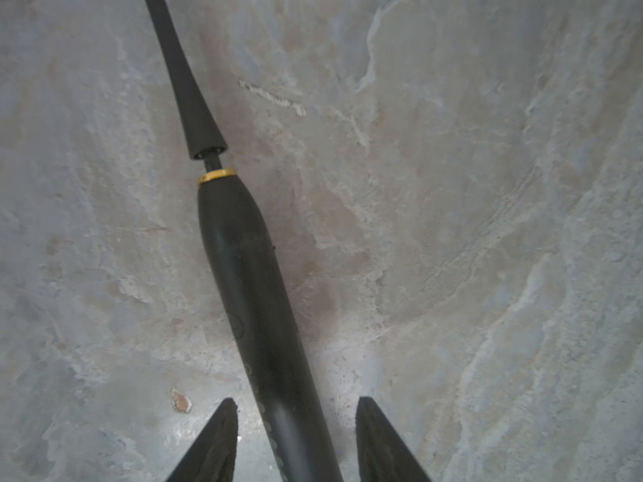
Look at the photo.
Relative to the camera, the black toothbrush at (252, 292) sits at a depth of 9.1 centimetres.
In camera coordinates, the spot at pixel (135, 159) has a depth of 10.3 centimetres.
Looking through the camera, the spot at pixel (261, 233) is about 9.4 centimetres away.
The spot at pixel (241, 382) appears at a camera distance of 11.7 centimetres.
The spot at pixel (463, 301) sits 12.8 centimetres from the camera.
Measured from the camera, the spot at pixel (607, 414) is 14.4 centimetres away.
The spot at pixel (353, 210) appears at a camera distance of 11.7 centimetres.
